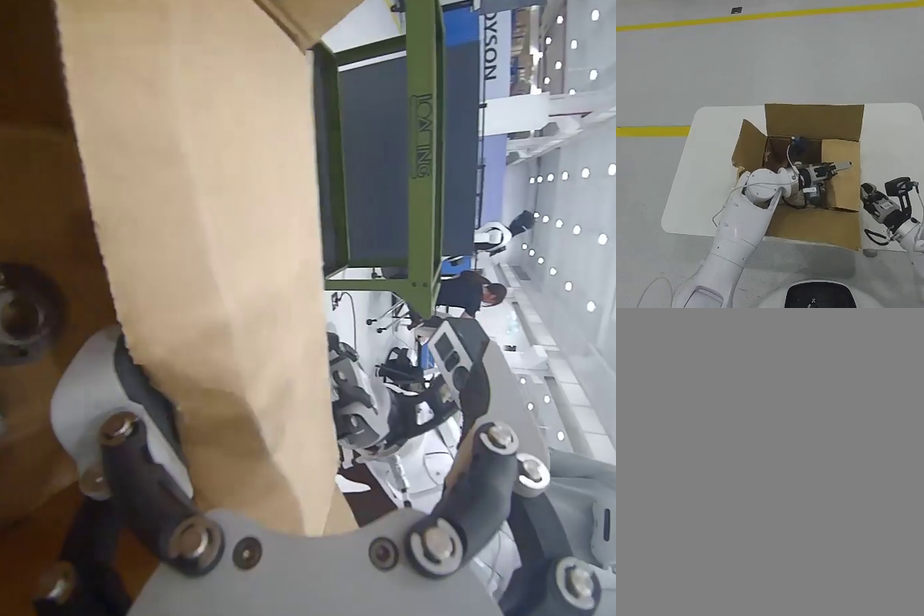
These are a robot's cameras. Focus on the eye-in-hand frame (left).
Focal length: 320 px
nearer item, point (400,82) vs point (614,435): point (400,82)
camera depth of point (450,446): 12.7in
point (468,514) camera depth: 2.5in
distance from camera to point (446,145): 42.3in
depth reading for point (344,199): 43.6in
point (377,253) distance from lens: 44.1in
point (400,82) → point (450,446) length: 47.8in
